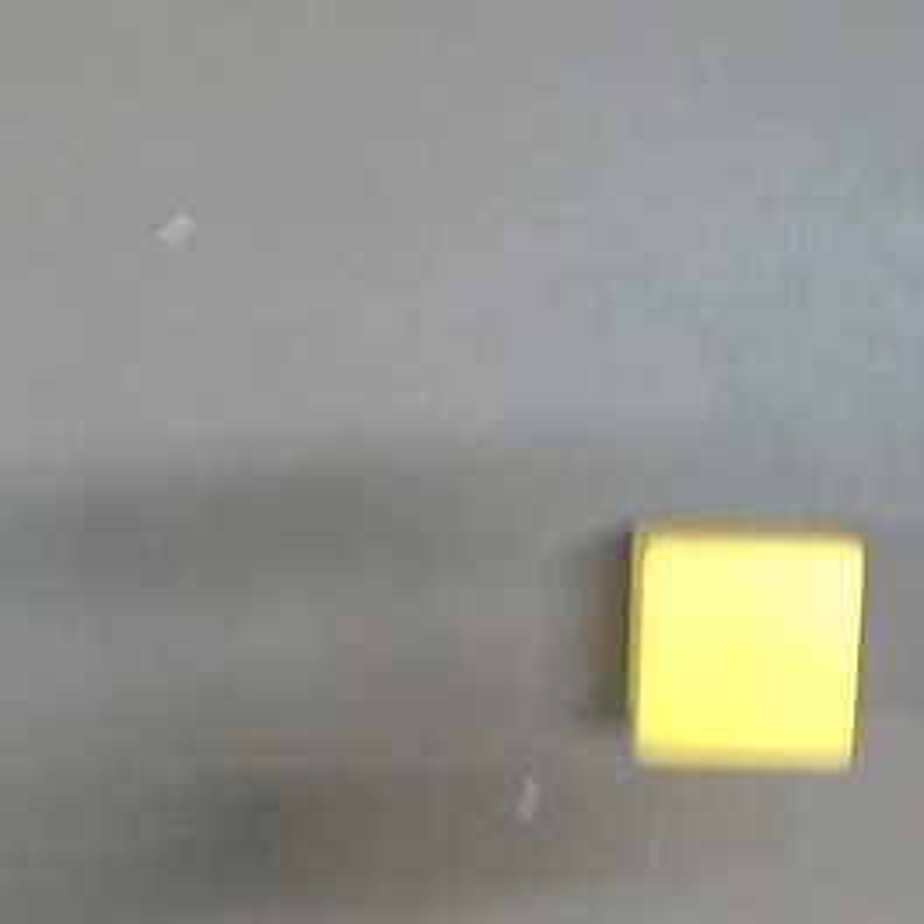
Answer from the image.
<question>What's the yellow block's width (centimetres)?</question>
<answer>5.1</answer>
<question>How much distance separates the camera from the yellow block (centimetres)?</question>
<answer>30.3</answer>
